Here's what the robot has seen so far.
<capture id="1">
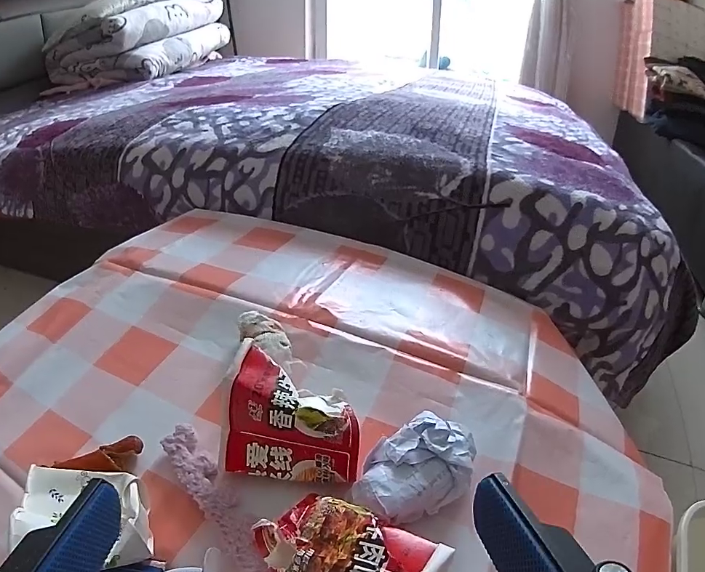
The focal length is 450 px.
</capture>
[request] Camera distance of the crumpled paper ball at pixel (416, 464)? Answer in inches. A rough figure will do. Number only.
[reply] 9
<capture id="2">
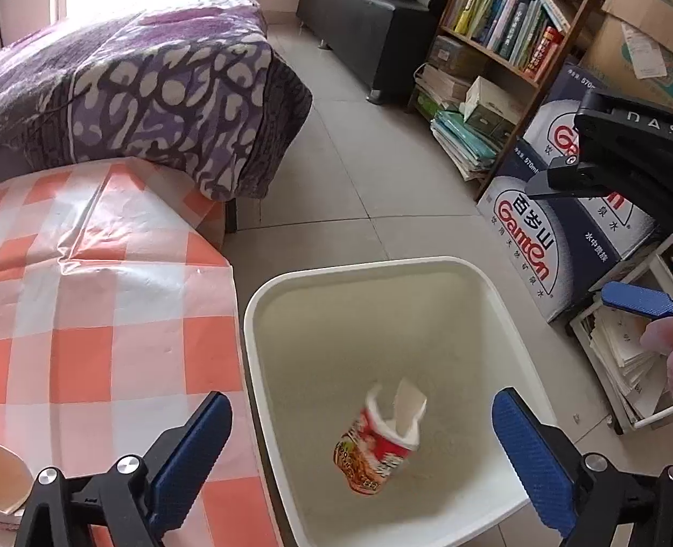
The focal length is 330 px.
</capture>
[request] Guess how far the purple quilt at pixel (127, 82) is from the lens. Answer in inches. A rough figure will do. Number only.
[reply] 12
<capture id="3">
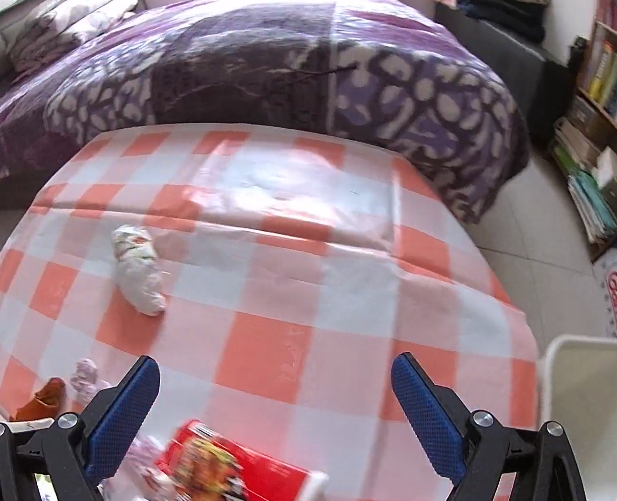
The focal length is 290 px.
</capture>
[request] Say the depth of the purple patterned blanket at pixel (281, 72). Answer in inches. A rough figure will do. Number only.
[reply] 13
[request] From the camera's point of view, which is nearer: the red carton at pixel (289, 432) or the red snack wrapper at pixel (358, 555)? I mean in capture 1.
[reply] red snack wrapper
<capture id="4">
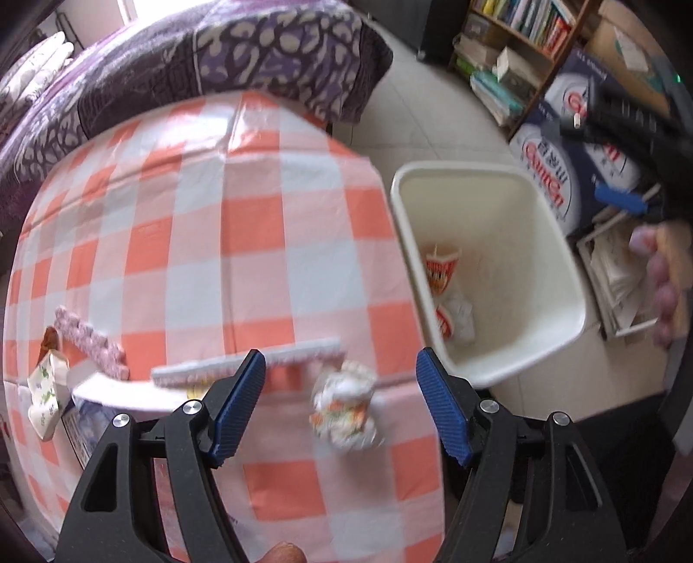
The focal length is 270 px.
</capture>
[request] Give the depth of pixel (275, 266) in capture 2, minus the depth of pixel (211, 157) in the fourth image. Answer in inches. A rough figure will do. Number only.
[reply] 14
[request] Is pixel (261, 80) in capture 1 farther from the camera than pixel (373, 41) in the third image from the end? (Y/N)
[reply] Y
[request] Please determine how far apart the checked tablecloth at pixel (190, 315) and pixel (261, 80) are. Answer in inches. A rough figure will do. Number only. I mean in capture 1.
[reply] 41
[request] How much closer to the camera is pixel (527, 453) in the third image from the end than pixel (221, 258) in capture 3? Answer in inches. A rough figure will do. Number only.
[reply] 6
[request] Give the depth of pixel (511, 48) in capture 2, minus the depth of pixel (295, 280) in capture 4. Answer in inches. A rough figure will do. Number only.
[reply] 17
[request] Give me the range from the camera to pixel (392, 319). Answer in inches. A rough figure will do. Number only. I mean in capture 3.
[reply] 8
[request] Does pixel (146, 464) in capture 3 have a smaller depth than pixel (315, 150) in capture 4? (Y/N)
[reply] Y
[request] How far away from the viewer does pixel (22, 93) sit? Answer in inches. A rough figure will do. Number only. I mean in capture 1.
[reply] 53
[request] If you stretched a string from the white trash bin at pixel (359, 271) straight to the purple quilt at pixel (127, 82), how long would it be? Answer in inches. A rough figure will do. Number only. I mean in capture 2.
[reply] 15
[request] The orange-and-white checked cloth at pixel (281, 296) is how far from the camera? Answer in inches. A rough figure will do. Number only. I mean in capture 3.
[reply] 8
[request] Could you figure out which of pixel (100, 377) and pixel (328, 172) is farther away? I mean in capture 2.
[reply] pixel (328, 172)
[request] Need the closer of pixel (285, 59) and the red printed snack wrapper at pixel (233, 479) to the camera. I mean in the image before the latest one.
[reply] red printed snack wrapper at pixel (233, 479)
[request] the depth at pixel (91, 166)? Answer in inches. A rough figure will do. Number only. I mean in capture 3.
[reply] 12
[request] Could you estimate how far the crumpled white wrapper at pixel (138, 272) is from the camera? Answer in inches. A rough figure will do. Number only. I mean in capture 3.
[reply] 8
